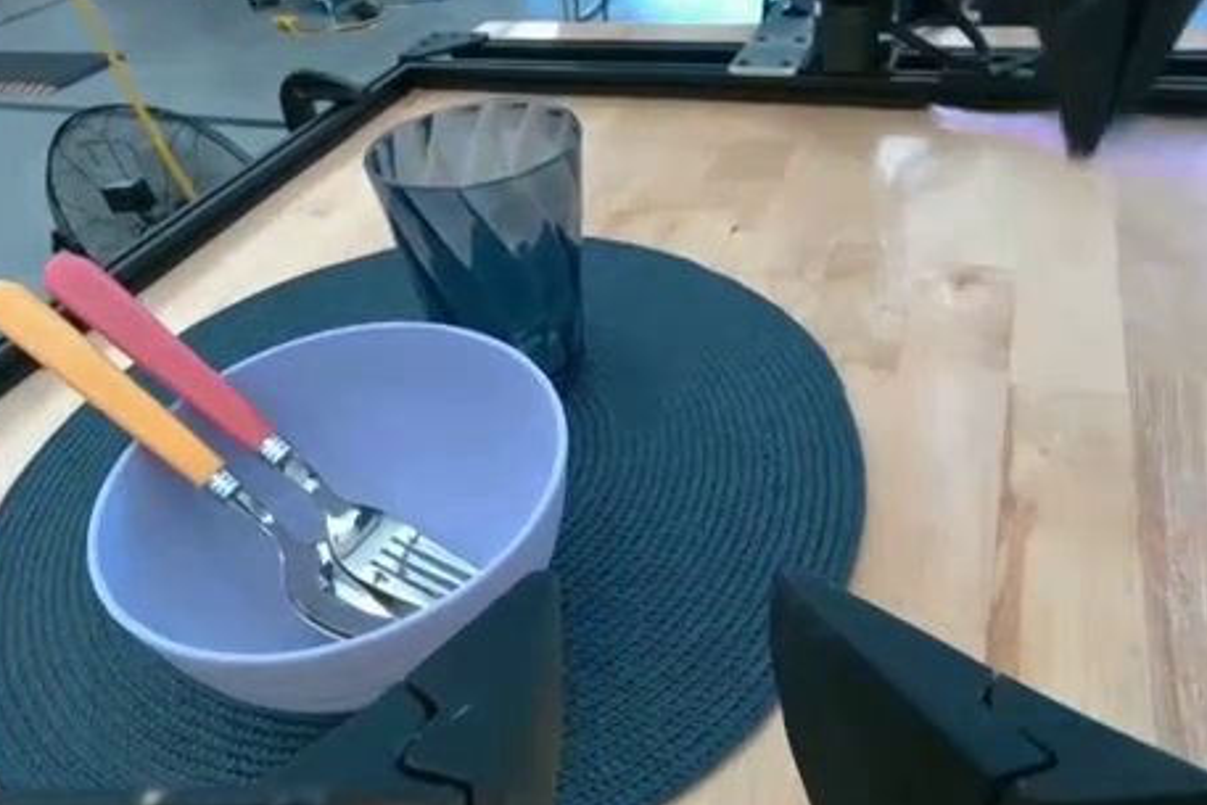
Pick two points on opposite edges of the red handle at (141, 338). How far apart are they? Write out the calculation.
True size: about 9.2 cm
Edges: (51, 259), (260, 441)
Size in the image = sqrt((260 - 51)^2 + (441 - 259)^2) = 277 px
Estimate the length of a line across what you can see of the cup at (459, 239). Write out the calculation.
True size: about 7.3 cm
Edges: (396, 241), (578, 237)
Size in the image = sqrt((578 - 396)^2 + (241 - 237)^2) = 182 px
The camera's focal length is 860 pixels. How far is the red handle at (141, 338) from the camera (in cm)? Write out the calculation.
Depth = focal length * true size / size in the image = 860 * 9.2 / 277 = 28.6 cm
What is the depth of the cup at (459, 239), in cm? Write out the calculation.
Depth = focal length * true size / size in the image = 860 * 7.3 / 182 = 34.5 cm
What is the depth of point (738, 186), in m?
0.53
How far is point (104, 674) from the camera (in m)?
0.30
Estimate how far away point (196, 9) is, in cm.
436.9
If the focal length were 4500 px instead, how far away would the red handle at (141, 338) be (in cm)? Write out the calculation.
Depth = focal length * true size / size in the image = 4500 * 9.2 / 277 = 149.5 cm
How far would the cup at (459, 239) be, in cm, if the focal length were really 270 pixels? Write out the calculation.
Depth = focal length * true size / size in the image = 270 * 7.3 / 182 = 10.8 cm
